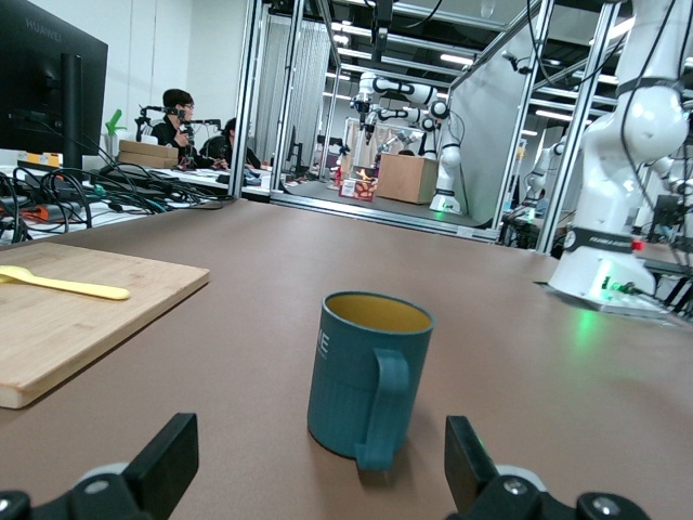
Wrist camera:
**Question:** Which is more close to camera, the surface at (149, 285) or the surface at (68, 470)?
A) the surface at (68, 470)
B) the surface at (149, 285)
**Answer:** A

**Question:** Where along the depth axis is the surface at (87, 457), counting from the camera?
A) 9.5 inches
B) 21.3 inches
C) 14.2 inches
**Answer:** A

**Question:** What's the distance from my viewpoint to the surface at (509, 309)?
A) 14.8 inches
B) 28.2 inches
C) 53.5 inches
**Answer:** B

